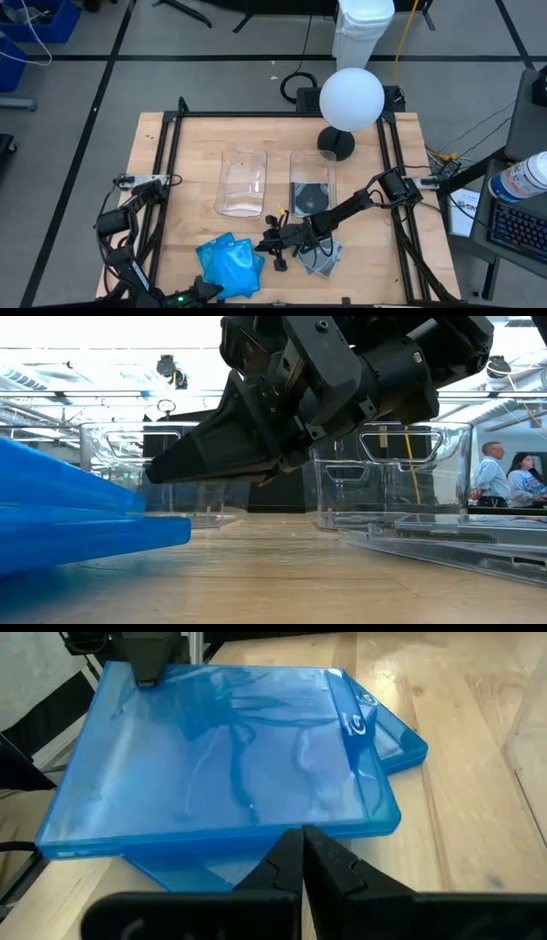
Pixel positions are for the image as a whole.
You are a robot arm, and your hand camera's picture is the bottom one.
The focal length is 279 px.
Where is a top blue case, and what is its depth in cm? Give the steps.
Position in the image: (221, 760)
Edges: (71, 760), (377, 754)
Apparent size = √((377 - 71)² + (760 - 754)²) = 306 px
True size ≈ 17.0 cm
Distance from the camera = focal length · true size / apparent size = 279 · 17.0 / 306 = 15.5 cm
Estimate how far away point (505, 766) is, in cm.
17.3
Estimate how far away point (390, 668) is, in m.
0.276
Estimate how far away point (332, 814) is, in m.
0.133
